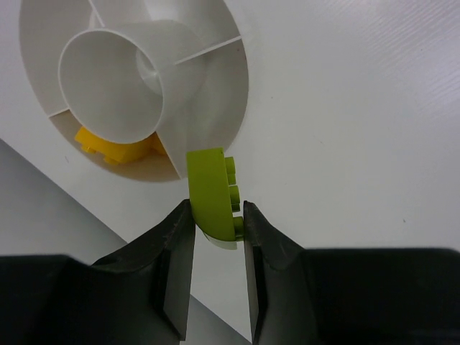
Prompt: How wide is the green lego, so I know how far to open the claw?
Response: Around 2.4 cm.

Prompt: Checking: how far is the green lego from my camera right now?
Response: Around 13.5 cm.

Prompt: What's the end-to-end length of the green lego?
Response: Around 4.8 cm.

